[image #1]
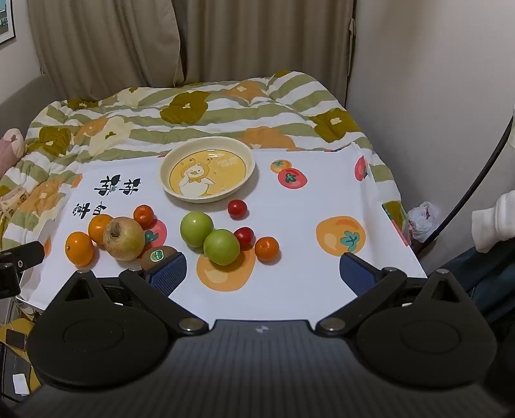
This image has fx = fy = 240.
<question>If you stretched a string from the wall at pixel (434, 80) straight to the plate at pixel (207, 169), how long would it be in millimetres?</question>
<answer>The segment joining the wall at pixel (434, 80) and the plate at pixel (207, 169) has a length of 838 mm.</answer>
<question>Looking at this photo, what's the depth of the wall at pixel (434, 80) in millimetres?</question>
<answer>Along the camera's viewing axis, the wall at pixel (434, 80) is 622 mm out.</answer>
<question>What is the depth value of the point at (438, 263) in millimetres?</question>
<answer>The point at (438, 263) appears at a camera distance of 697 mm.</answer>
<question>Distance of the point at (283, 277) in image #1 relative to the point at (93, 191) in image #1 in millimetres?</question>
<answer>The estimated distance from the point at (283, 277) in image #1 to the point at (93, 191) in image #1 is 461 mm.</answer>
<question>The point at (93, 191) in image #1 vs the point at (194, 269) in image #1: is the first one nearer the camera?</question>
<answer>No.</answer>
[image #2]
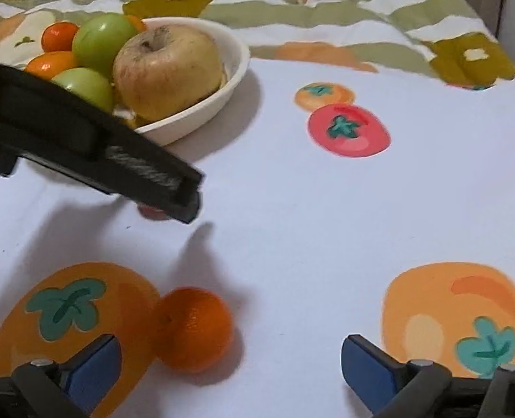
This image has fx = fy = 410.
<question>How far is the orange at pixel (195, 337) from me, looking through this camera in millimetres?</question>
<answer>The camera is separated from the orange at pixel (195, 337) by 155 mm.</answer>
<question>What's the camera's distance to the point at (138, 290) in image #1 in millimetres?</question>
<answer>From the lens, the point at (138, 290) in image #1 is about 70 mm away.</answer>
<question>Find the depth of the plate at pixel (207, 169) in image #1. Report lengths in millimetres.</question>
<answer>Judging by eye, the plate at pixel (207, 169) in image #1 is 495 mm from the camera.</answer>
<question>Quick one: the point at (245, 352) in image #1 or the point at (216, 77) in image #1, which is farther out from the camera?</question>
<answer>Given the point at (216, 77) in image #1 and the point at (245, 352) in image #1, the farther one from the lens is the point at (216, 77) in image #1.</answer>
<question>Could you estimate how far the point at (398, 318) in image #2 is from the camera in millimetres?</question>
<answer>From where the picture was taken, the point at (398, 318) in image #2 is about 186 mm away.</answer>
